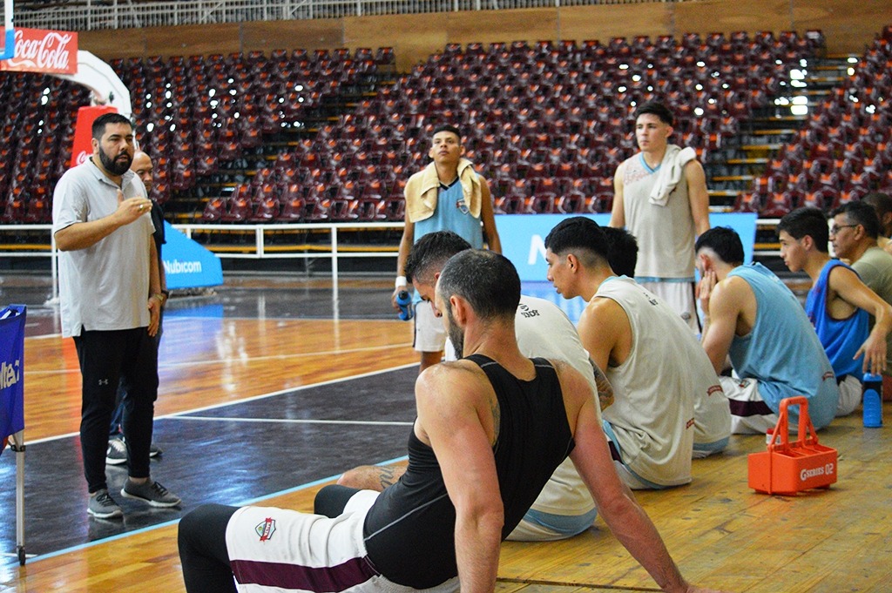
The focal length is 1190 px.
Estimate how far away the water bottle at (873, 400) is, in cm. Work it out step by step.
Edges: (872, 373), (871, 428)
Physical size ~ 28.7 cm
Apparent size = sqrt((872 - 871)**2 + (428 - 373)**2) = 55 px
Distance = focal length * physical size / apparent size = 1190 * 28.7 / 55 = 621.0 cm
